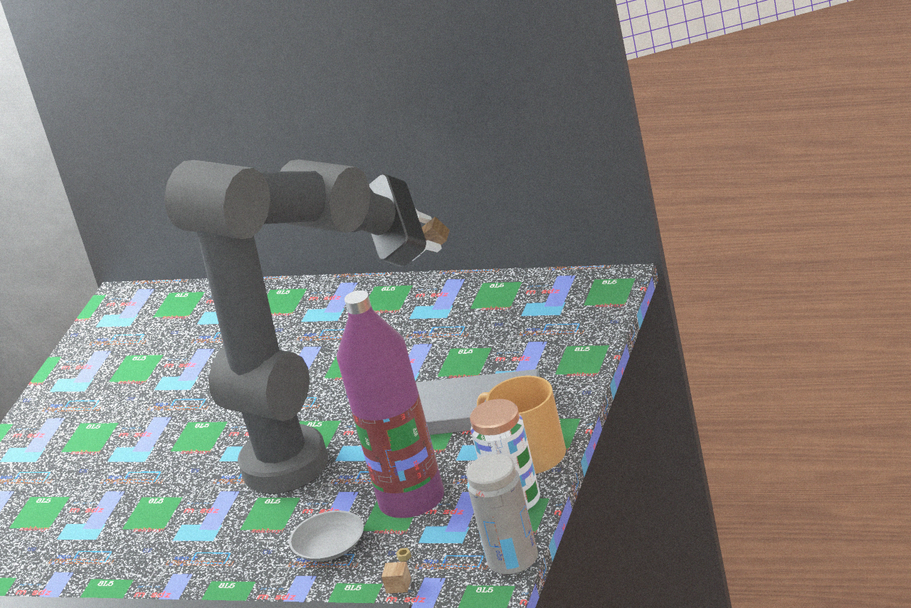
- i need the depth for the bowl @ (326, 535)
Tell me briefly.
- Estimated at 295 cm.
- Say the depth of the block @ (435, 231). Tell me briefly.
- The depth is 329 cm.
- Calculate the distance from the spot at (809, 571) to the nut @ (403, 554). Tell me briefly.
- They're about 138 cm apart.
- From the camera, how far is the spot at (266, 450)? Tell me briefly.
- Maybe 305 cm.
